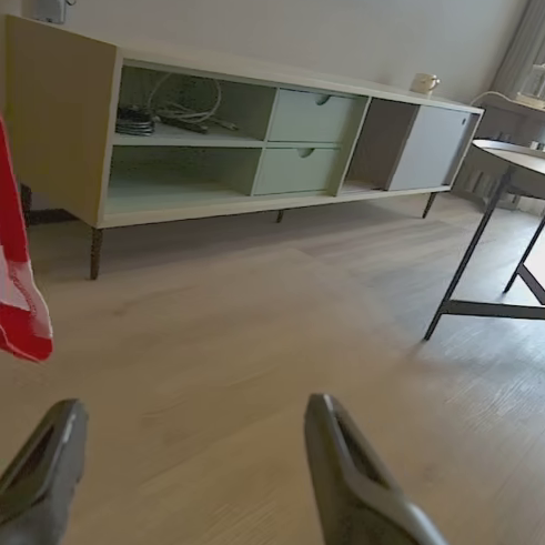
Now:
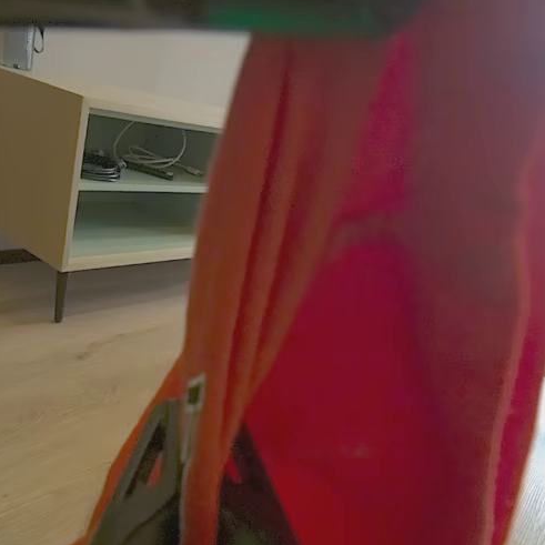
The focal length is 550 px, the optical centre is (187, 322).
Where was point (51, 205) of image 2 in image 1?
[86, 162]
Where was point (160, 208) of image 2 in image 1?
[194, 163]
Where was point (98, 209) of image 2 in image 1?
[132, 165]
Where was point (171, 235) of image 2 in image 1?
[205, 192]
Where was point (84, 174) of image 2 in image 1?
[118, 129]
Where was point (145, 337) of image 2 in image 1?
[181, 295]
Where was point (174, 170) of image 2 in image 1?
[209, 124]
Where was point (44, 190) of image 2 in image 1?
[79, 146]
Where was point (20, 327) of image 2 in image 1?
[58, 284]
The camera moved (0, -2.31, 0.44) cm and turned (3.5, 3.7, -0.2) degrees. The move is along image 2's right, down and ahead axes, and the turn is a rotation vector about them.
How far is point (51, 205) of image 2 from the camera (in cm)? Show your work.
Same point in image 1: (86, 162)
Lens distortion: small
With the camera's turn undone = (86, 162) rotated by (-3.5, -3.7, 0.2) degrees = (51, 195)
Disparity in y = 195 - 205 = -10 px
Pixels from centre = 195 - 322 = -127 px
Depth = (focal length × move down - pixels from centre × move ahead) / disparity = (550 × (-2.31) - (-127) × 0.44) / (-10) = (-1270.5 - (-55.88)) / (-10) = -1214.62 / (-10) = 121.5 cm
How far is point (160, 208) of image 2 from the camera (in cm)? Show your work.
Same point in image 1: (194, 163)
Lens distortion: small
With the camera's turn undone = (194, 163) rotated by (-3.5, -3.7, 0.2) degrees = (159, 199)
Disparity in y = 199 - 208 = -9 px, too small to triangulate
Depth ≈ 173.1 cm
